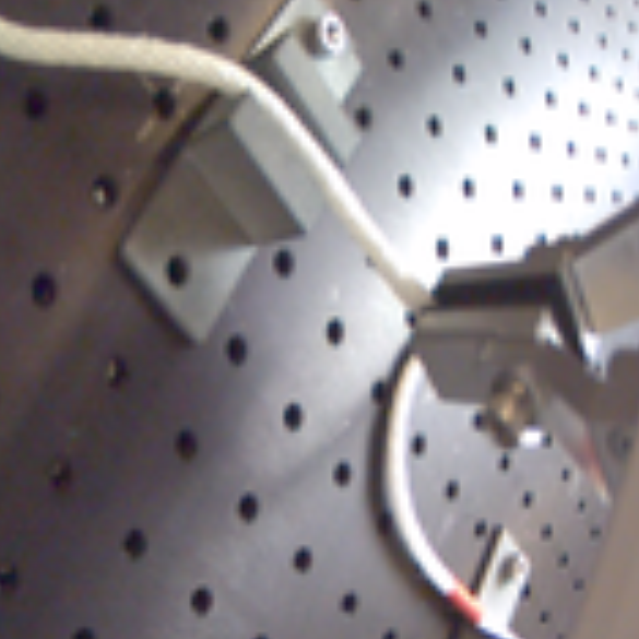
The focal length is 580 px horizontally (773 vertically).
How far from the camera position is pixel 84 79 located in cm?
13.6

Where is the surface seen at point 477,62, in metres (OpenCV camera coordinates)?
(0.067, -0.082, 0.229)

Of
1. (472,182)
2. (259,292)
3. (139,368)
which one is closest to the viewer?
(139,368)

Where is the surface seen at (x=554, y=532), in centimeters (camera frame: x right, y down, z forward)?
(12.0, 8.2, 27.0)

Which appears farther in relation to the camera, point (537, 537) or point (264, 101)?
point (537, 537)

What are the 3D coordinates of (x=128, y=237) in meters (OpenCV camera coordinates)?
(-0.049, -0.016, 0.140)

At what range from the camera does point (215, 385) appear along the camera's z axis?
16.0 centimetres

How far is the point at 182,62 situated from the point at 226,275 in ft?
0.159

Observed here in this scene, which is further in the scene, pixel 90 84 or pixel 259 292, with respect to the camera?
pixel 259 292

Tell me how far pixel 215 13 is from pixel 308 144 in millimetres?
50

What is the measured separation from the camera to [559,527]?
27.4 centimetres

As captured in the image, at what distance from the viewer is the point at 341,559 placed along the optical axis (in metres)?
0.187

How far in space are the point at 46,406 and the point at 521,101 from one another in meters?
0.219

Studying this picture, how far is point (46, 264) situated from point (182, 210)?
0.124ft

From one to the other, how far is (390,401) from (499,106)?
113 millimetres

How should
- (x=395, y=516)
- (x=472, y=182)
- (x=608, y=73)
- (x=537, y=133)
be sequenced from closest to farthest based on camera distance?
(x=395, y=516), (x=472, y=182), (x=537, y=133), (x=608, y=73)

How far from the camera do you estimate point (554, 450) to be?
267 millimetres

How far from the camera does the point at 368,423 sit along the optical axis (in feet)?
0.636

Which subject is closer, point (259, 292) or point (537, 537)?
point (259, 292)

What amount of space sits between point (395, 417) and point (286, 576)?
56 mm

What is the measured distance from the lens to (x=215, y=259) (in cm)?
15.5

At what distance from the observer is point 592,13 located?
0.296 meters

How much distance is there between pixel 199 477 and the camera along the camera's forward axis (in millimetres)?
157
